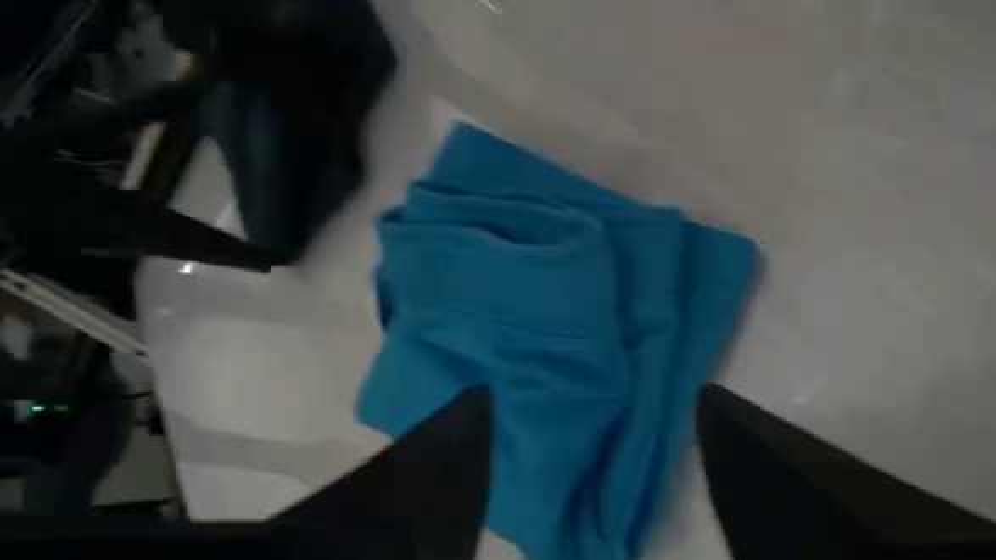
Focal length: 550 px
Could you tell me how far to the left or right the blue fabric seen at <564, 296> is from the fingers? From here, 0.5 cm left.
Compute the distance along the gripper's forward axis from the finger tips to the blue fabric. Looks like 8.3 cm.
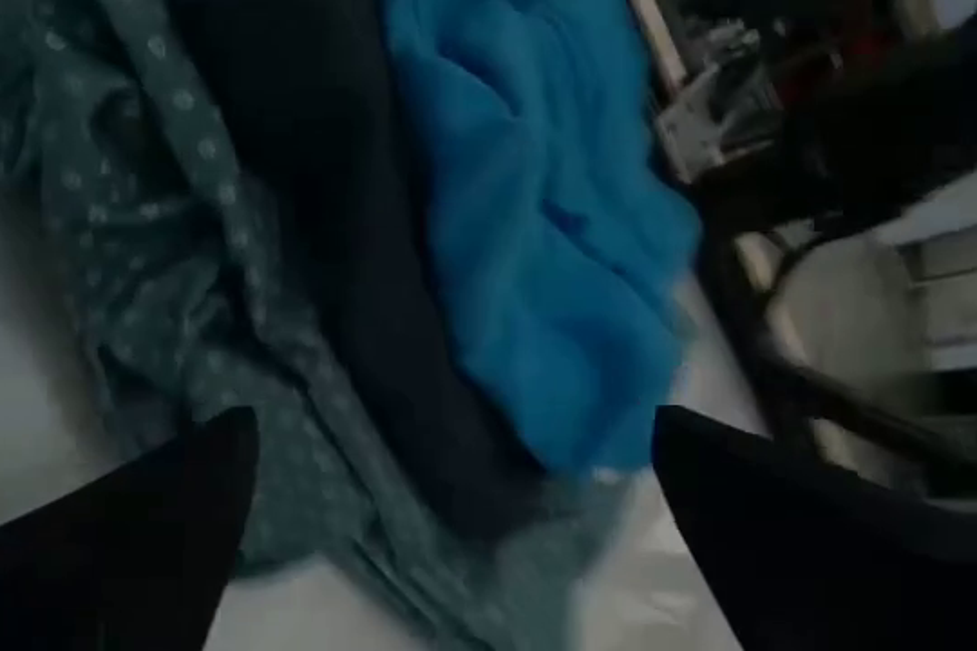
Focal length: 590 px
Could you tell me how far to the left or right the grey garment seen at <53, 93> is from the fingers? From here, 9.6 cm left.
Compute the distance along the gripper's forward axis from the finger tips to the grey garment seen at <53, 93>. Looks like 5.1 cm.
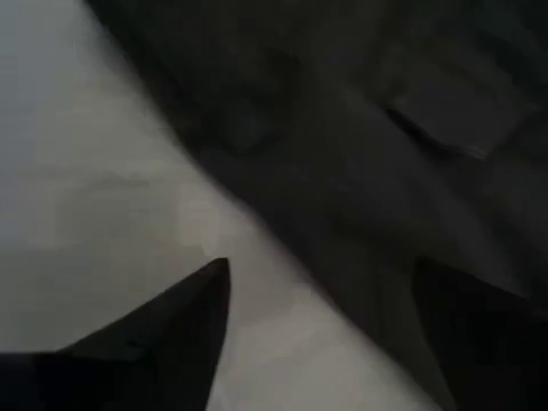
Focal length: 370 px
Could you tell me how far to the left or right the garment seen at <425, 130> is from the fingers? From here, 4.2 cm right.
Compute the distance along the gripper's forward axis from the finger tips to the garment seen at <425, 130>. Looks like 5.5 cm.
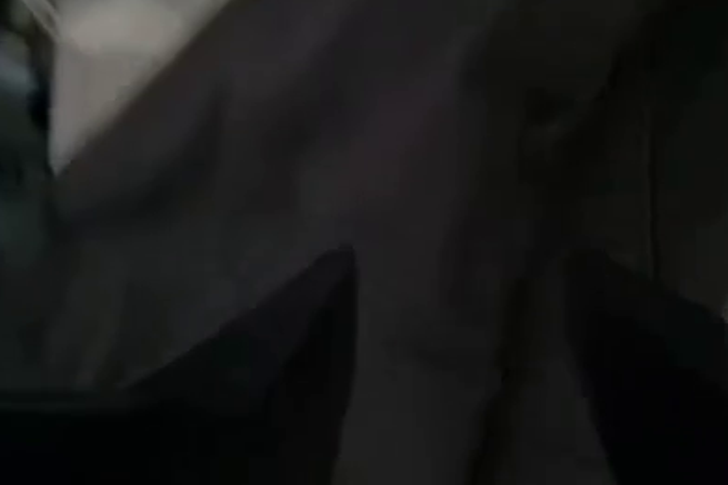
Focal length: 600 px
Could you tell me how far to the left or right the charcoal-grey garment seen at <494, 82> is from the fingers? From here, 2.2 cm right.
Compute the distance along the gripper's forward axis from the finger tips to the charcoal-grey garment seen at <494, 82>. Looks like 11.0 cm.
